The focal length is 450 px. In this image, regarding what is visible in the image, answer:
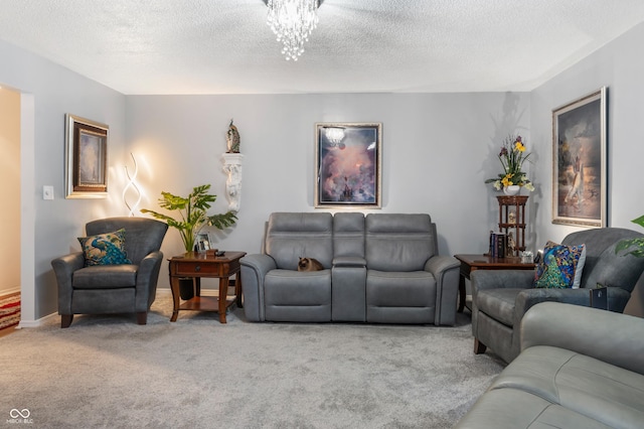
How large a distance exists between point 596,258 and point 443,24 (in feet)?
6.20

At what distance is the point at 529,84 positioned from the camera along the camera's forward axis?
15.2 ft

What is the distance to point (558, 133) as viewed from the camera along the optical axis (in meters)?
4.18

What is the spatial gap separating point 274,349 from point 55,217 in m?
2.44

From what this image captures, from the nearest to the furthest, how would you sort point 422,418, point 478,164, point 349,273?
point 422,418 → point 349,273 → point 478,164

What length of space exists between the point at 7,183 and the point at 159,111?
191 cm

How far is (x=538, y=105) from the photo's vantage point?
4676 mm

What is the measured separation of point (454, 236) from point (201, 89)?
3240 millimetres

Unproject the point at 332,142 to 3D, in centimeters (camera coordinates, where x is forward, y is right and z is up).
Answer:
(504, 12, 81)

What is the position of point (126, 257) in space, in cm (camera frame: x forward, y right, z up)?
(430, -188, -41)

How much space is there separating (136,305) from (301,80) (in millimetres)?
2666

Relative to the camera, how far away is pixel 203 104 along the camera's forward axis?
17.0 feet

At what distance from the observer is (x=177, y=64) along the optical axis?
4.10 m

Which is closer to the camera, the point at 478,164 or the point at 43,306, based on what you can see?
the point at 43,306

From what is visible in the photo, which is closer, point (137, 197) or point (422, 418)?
point (422, 418)

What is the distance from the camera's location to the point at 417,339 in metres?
3.60

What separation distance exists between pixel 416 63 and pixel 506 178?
4.91 ft

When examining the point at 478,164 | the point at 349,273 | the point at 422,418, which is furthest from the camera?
the point at 478,164

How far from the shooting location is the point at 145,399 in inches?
95.2

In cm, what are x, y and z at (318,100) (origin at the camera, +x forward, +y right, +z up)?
(509, -4, 130)

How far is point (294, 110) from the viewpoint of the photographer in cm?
511

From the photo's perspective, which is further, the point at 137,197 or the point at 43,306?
the point at 137,197

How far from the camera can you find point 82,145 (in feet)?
14.5
